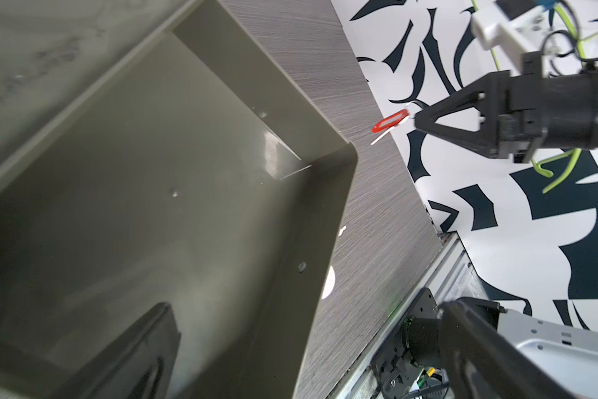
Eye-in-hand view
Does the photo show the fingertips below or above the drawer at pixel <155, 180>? below
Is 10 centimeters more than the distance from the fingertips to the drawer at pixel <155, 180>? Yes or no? no
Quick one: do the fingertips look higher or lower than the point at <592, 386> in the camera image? higher
